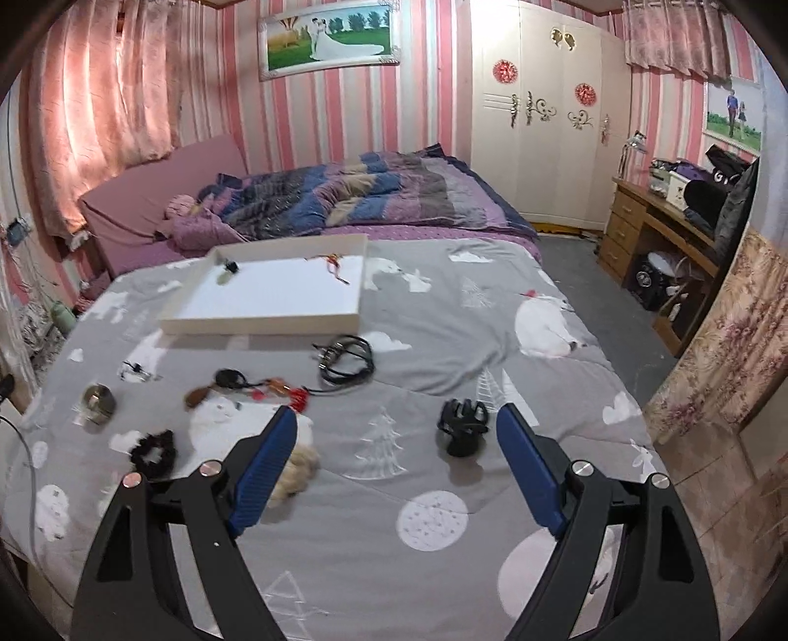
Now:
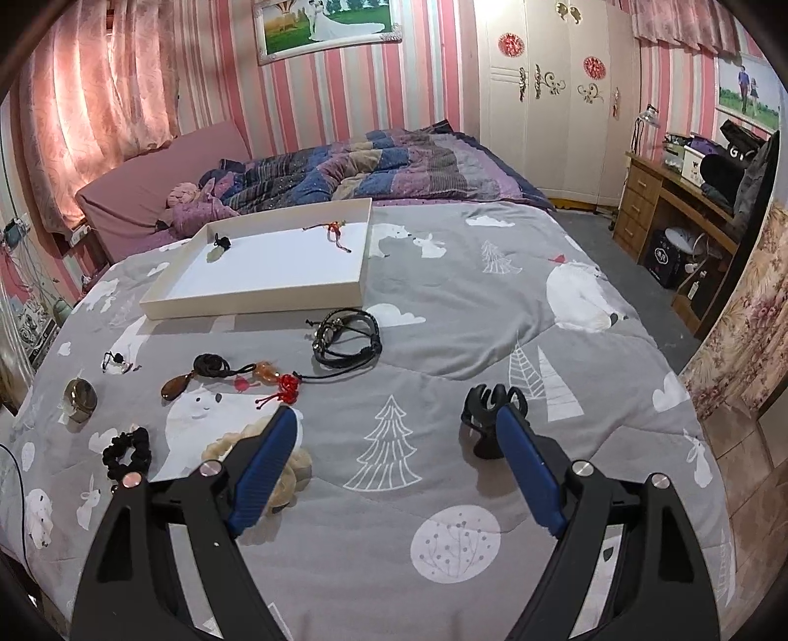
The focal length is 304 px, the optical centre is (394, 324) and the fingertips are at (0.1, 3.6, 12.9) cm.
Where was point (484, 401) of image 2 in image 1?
[456, 412]
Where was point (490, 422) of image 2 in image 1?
[460, 428]
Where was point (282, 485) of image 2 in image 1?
[297, 474]
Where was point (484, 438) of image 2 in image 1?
[454, 440]
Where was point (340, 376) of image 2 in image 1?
[341, 390]
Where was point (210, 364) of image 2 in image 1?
[229, 377]
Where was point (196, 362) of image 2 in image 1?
[216, 375]
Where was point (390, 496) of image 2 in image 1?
[382, 483]
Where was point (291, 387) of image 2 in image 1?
[301, 398]
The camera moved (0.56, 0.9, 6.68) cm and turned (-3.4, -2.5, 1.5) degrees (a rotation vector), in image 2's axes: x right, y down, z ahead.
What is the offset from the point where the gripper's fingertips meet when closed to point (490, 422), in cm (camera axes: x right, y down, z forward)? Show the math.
In image 1: (460, 428)
Lens distortion: too large to triangulate
Depth by eye ≈ 19.0 cm
Right of the camera ≈ 6.5 cm
Down from the camera ≈ 6.6 cm
Offset = (right, down, depth) − fingertips = (6.5, 6.6, 19.0) − (0.1, 3.6, 12.9) = (6.4, 3.0, 6.1) cm
Between the fingers? no
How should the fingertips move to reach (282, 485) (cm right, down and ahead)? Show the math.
In image 1: (297, 474)
Lens distortion: too large to triangulate
Depth by eye ≈ 17.3 cm
Right of the camera ≈ -7.5 cm
Down from the camera ≈ 10.8 cm
Offset = (right, down, depth) − fingertips = (-7.5, 10.8, 17.3) − (0.1, 3.6, 12.9) = (-7.6, 7.2, 4.4) cm
Between the fingers? no
